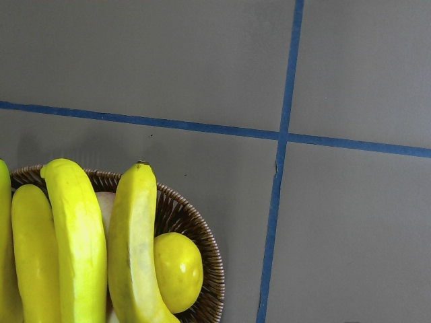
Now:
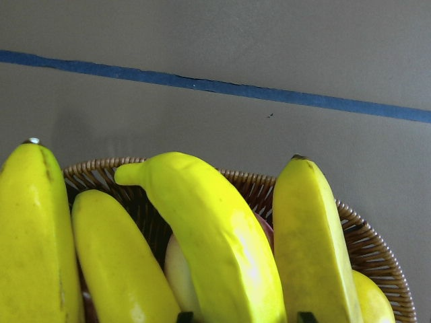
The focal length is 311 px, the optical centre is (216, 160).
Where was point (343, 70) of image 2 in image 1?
[199, 103]
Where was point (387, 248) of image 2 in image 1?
[202, 220]
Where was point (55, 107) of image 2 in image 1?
[19, 134]
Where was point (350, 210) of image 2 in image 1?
[178, 195]
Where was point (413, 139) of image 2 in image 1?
[247, 149]
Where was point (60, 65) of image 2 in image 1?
[22, 108]
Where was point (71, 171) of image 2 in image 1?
[15, 173]
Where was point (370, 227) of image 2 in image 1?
[191, 206]
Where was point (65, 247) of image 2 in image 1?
[1, 213]
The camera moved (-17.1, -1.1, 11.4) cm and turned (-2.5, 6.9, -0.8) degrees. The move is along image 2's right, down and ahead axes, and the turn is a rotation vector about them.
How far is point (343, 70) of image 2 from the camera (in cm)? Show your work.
Same point in image 1: (199, 103)
Lens distortion: small
With the camera's turn undone = (199, 103) rotated by (2.5, -6.9, 0.8) degrees = (162, 87)
Parallax in x = 162 - 343 = -181 px
Pixels from centre = 162 - 216 = -54 px
Depth = (focal length * move right - pixels from centre * move ahead) / parallax = (311 * (-17.1) - (-54) * 11.4) / (-181) = (-5318.1 - (-615.6)) / (-181) = -4702.5 / (-181) = 26.0 cm
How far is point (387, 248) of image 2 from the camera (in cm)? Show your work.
Same point in image 1: (202, 220)
Lens distortion: small
With the camera's turn undone = (202, 220) rotated by (2.5, -6.9, 0.8) degrees = (164, 206)
Parallax in x = 164 - 387 = -223 px
Pixels from centre = 164 - 216 = -52 px
Depth = (focal length * move right - pixels from centre * move ahead) / parallax = (311 * (-17.1) - (-52) * 11.4) / (-223) = (-5318.1 - (-592.8)) / (-223) = -4725.3 / (-223) = 21.2 cm
